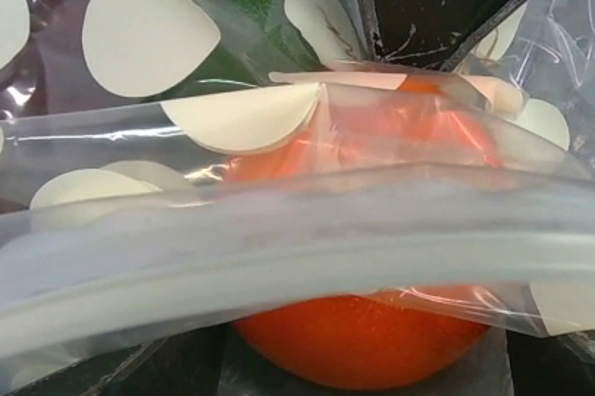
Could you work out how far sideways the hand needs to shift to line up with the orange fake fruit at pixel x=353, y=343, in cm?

0.2 cm to the left

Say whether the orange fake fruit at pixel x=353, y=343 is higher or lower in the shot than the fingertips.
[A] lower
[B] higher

A

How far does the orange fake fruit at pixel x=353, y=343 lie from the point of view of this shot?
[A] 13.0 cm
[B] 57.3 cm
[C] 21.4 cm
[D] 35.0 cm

A

